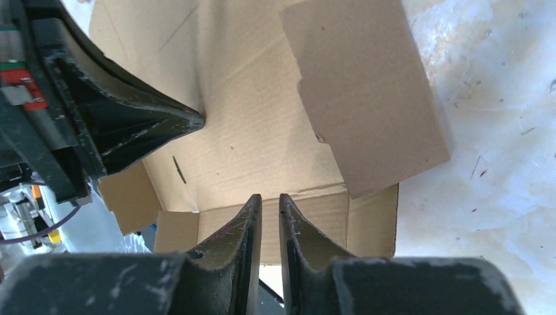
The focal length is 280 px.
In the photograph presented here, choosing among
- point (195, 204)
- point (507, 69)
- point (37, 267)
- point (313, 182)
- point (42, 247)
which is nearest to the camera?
point (37, 267)

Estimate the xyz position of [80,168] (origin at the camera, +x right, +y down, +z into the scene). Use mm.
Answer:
(-118, 5, 168)

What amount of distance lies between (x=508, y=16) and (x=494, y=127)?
0.04 metres

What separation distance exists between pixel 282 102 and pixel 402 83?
74mm

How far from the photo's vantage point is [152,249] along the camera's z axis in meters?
0.39

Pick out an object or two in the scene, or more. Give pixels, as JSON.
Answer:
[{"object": "low upright wall", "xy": [308, 210]}]

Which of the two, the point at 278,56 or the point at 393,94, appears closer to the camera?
the point at 393,94

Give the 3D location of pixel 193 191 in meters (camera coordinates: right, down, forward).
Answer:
(-0.084, 0.032, 0.281)

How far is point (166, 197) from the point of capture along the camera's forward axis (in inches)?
12.47

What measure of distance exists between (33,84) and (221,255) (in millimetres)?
105

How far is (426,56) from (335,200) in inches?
3.61

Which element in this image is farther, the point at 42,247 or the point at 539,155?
the point at 42,247

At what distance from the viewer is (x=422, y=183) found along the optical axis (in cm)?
14.0

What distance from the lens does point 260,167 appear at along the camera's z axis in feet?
0.68

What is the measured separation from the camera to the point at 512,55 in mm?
104

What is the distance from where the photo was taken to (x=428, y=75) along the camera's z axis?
0.12m

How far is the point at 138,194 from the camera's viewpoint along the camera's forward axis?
0.986 feet

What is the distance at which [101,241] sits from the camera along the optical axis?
557 millimetres
